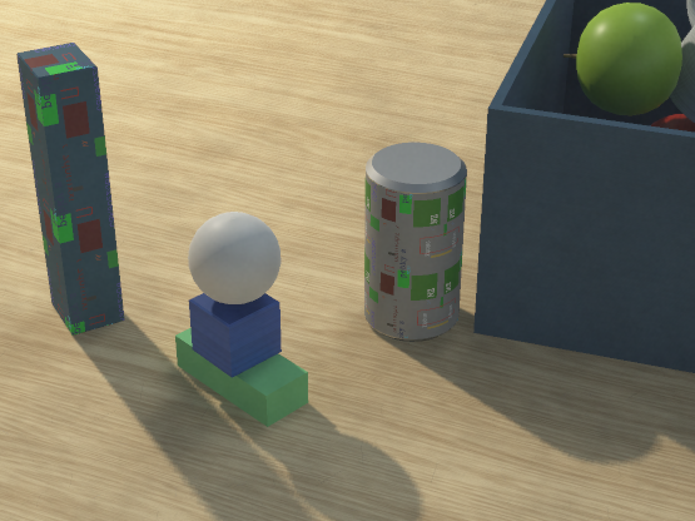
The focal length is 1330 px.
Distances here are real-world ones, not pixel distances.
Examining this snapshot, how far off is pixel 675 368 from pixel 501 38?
0.564 metres

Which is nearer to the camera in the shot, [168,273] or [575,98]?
[168,273]

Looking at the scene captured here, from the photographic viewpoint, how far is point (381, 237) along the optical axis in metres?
0.862

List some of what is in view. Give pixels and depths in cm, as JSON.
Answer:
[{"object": "block", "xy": [236, 332], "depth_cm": 81.1}, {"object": "can", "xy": [413, 241], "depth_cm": 85.4}, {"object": "box", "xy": [72, 184], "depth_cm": 85.1}]

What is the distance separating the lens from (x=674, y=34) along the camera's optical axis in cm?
89.7

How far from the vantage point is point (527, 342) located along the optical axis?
900 mm

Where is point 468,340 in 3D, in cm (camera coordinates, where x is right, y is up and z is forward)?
(8.3, -5.4, 90.3)

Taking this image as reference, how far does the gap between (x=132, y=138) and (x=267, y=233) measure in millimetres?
390

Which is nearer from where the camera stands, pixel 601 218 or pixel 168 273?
pixel 601 218

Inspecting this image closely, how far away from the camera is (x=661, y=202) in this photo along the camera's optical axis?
0.815m

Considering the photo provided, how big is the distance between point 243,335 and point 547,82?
0.339 metres

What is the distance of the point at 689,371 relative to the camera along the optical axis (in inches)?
34.30

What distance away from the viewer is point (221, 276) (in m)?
0.790

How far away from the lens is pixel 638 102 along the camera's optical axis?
0.900 meters

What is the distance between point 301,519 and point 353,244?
0.300 metres

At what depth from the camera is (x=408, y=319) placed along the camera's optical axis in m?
0.887

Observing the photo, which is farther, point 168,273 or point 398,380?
point 168,273

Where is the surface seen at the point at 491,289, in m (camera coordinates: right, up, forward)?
(0.096, -0.020, 0.887)
